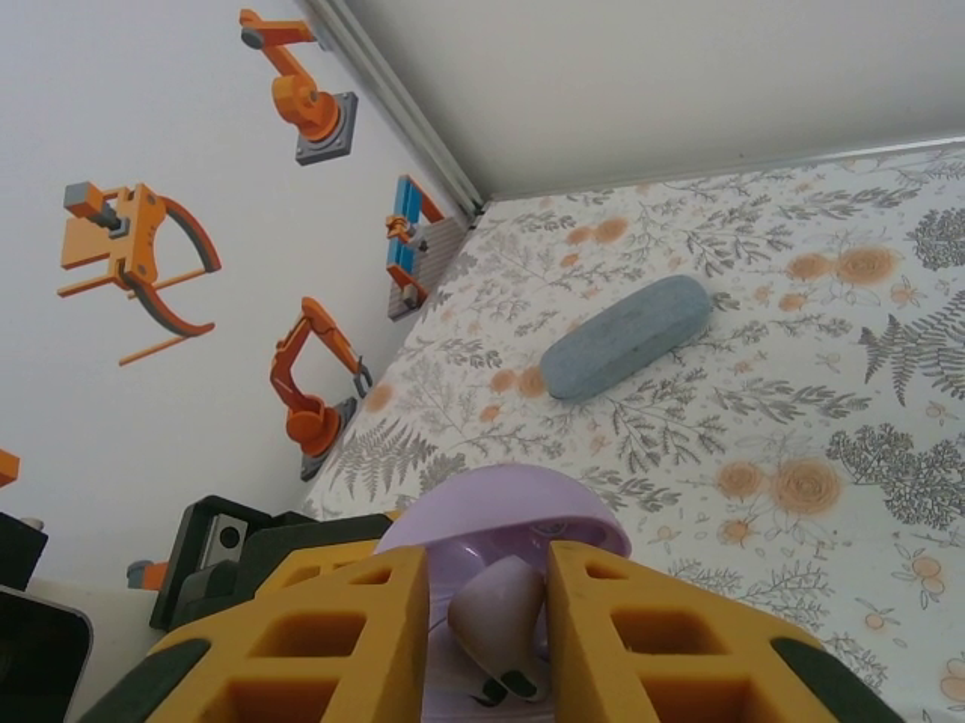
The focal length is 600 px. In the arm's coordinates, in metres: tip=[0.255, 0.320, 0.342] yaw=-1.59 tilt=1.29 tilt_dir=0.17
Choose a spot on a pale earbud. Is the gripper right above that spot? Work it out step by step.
Pale earbud: pixel (498, 621)
Going straight down, the gripper lands at: (489, 577)
Error right in the image ≈ 0.000 m
Error up in the image ≈ -0.006 m
Image right, in the arm's axes = (cos(yaw), sin(yaw)) = (cos(-1.59), sin(-1.59)) = (-0.019, -1.000)
Image up, in the arm's axes = (-sin(yaw), cos(yaw)) = (1.000, -0.019)
Move = error right * image right + error up * image up = 0.000 * (-0.019, -1.000) + (-0.006) * (1.000, -0.019) = (-0.006, 0.000) m
New position = tip + move = (0.255, 0.320) + (-0.006, 0.000) = (0.249, 0.320) m
Length of the move = sqrt((-0.006)^2 + 0.000^2) = 0.006 m
Lined up (within 0.02 m)? 0.006 < 0.02, so yes
